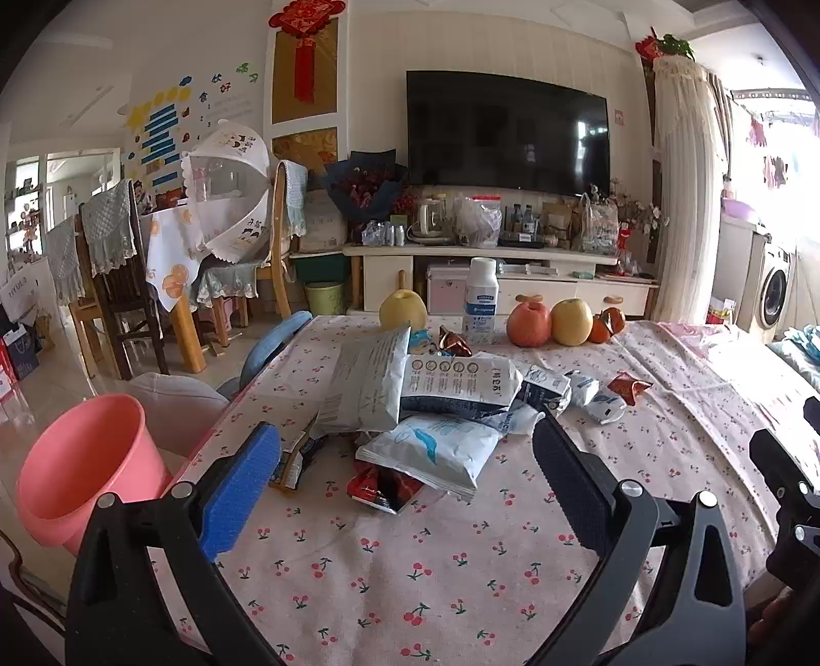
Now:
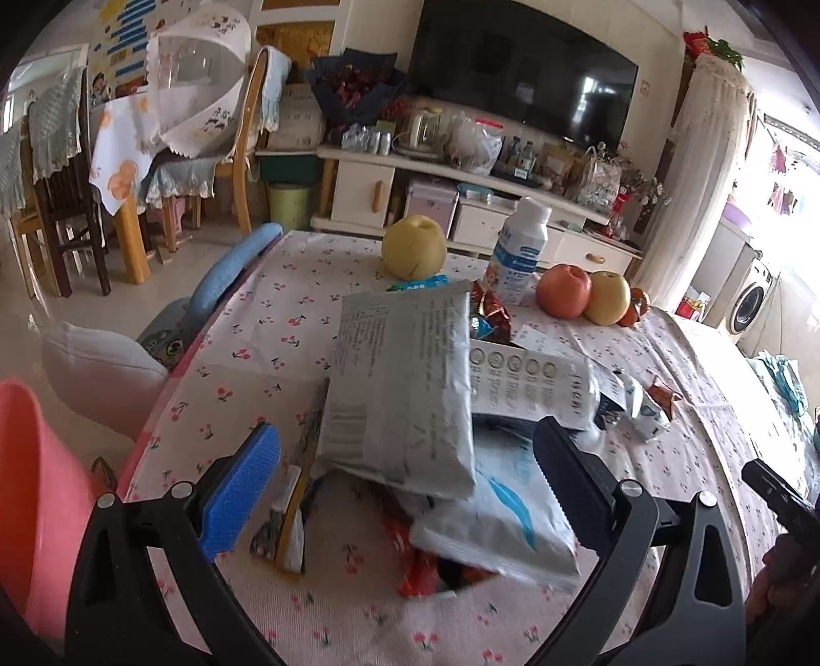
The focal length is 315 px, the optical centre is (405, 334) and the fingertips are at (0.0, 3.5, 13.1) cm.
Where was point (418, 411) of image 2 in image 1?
[367, 389]
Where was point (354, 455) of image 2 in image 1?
[332, 419]
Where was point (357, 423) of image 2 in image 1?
[336, 403]
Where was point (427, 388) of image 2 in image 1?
[374, 378]
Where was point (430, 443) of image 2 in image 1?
[372, 404]
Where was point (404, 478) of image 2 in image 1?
[359, 427]
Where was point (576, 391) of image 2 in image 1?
[496, 379]
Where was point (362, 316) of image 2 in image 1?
[349, 352]
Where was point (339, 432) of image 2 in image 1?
[326, 409]
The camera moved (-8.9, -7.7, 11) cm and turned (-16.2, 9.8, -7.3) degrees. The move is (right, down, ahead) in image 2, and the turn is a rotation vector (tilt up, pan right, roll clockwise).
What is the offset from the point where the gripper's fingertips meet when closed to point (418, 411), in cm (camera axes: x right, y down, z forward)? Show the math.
Match in image 1: (367, 389)
Lens distortion: small
Without the rotation = (367, 389) rotated by (16.2, -9.8, 7.3) degrees = (310, 291)
Shift in y = 291 - 411 = -120 px
Pixels from centre = 291 - 334 = -43 px
Depth = (focal length × move down - pixels from centre × move ahead) / shift = (315 × (-7.7) - (-43) × 11) / (-120) = (-2425.5 - (-473)) / (-120) = -1952.5 / (-120) = 16.3 cm
Right of the camera = (x - centre x) × depth / focal length = (418 - 405) × 16.3 / 315 = 0.7 cm
Down from the camera = (y - centre y) × depth / focal length = (411 - 334) × 16.3 / 315 = 4.0 cm
From the fingertips = (right, down, depth) - fingertips = (0.7, 4.0, 16.3) - (0.0, 3.5, 13.1) = (0.7, 0.5, 3.2) cm
Between the fingers? no
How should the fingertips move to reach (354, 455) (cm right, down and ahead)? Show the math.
Match in image 1: (332, 419)
Lens distortion: small
Without the rotation = (332, 419) rotated by (16.2, -9.8, 7.3) degrees = (270, 317)
Shift in y = 317 - 455 = -138 px
Pixels from centre = 317 - 334 = -17 px
Depth = (focal length × move down - pixels from centre × move ahead) / shift = (315 × (-7.7) - (-17) × 11) / (-138) = (-2425.5 - (-187)) / (-138) = -2238.5 / (-138) = 16.2 cm
Right of the camera ≈ -2.8 cm
Down from the camera ≈ 6.6 cm
From the fingertips = (right, down, depth) - fingertips = (-2.8, 6.6, 16.2) - (0.0, 3.5, 13.1) = (-2.8, 3.1, 3.1) cm
Between the fingers? no
